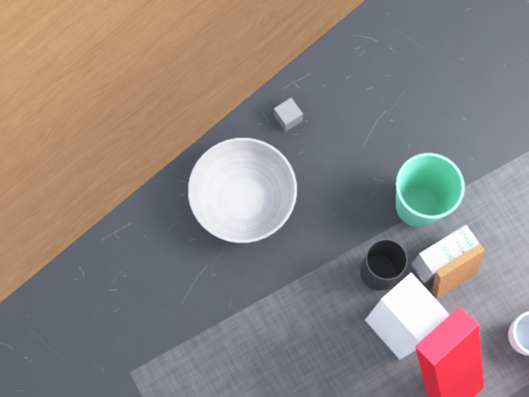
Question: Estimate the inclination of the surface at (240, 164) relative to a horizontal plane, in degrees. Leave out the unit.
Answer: 38

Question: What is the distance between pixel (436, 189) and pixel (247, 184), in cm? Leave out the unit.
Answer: 25.5

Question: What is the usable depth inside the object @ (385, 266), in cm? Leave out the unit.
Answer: 8.8

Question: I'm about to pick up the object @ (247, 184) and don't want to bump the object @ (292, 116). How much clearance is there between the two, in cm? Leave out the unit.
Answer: 4.5

